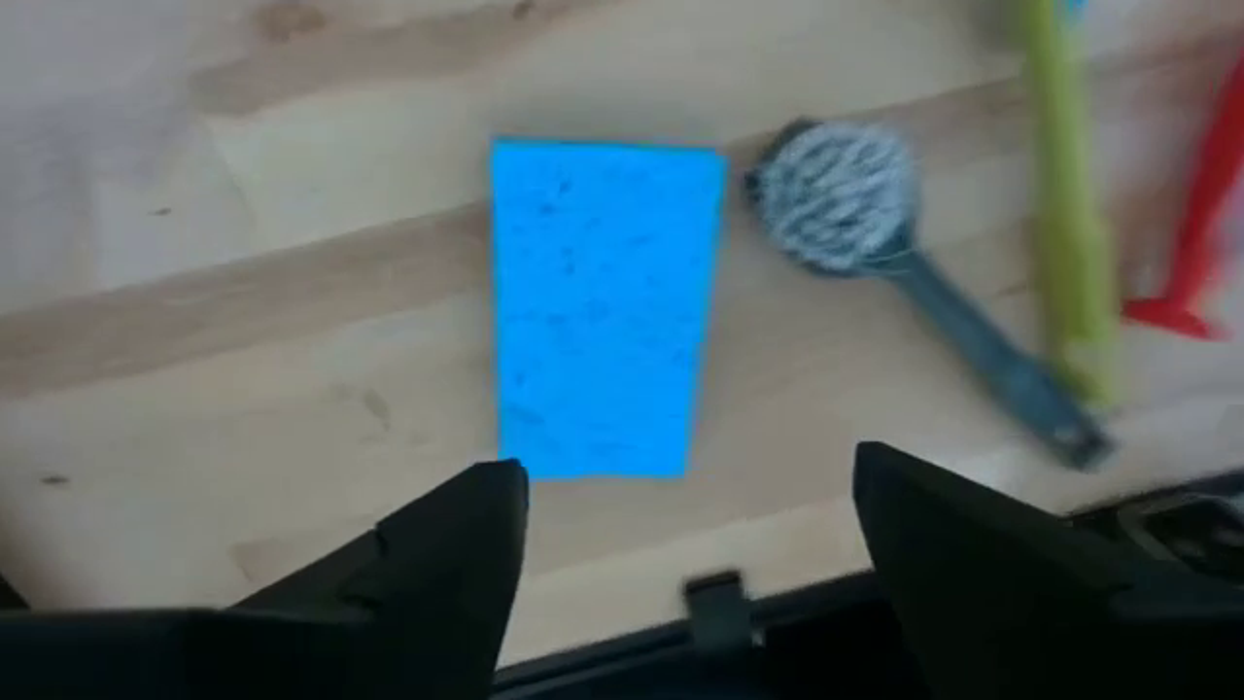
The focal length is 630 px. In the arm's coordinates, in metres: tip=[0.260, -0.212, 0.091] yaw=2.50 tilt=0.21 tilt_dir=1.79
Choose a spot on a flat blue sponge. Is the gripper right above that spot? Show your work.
Flat blue sponge: pixel (607, 300)
Going straight down, the gripper lands at: (616, 286)
Offset right in the picture ≈ -0.003 m
Offset up in the picture ≈ -0.005 m
Picture right, in the arm's axes = (cos(yaw), sin(yaw)) = (cos(2.50), sin(2.50)) = (-0.801, 0.598)
Picture up, in the arm's axes = (-sin(yaw), cos(yaw)) = (-0.598, -0.801)
Move = offset right · picture right + offset up · picture up = -0.003 · (-0.801, 0.598) + (-0.005) · (-0.598, -0.801) = (0.005, 0.002) m
Goal = tip + move = (0.260, -0.212) + (0.005, 0.002) = (0.265, -0.210) m
Distance to move = √(0.005² + 0.002²) = 0.005 m
Lined up (within 0.02 m)? 0.005 < 0.02, so yes
